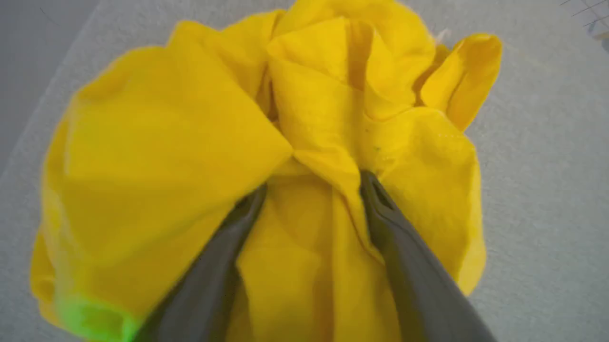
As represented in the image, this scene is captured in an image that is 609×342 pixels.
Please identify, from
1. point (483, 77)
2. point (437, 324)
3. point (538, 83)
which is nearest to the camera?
point (437, 324)

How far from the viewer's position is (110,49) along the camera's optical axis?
0.13 metres

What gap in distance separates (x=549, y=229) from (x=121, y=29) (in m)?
0.31

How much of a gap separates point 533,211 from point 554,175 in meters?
0.03

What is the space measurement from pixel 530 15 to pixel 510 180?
0.14 meters

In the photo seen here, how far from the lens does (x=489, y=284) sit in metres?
0.14

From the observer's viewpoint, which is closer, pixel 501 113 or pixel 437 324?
pixel 437 324

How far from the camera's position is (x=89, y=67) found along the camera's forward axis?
132mm

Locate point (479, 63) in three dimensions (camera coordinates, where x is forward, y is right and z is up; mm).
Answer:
(139, 108, 61)

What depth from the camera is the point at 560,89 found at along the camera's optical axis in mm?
166

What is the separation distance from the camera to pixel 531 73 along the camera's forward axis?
6.32 inches

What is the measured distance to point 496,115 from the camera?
0.494ft

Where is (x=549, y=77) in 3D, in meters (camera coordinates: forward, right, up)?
(0.165, 0.185, 0.064)

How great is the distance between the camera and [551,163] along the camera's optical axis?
157 millimetres

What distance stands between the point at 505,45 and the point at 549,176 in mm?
99

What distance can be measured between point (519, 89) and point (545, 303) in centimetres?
15.3

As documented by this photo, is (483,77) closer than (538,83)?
Yes

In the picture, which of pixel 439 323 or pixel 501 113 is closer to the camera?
pixel 439 323

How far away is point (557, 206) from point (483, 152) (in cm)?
7.7

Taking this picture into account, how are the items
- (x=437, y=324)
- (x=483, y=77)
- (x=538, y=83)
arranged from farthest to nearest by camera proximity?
(x=538, y=83)
(x=483, y=77)
(x=437, y=324)

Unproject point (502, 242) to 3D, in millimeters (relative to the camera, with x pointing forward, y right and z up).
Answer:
(145, 129, -53)

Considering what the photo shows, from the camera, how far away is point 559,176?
158mm

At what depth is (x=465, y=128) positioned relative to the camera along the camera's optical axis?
13.7 centimetres
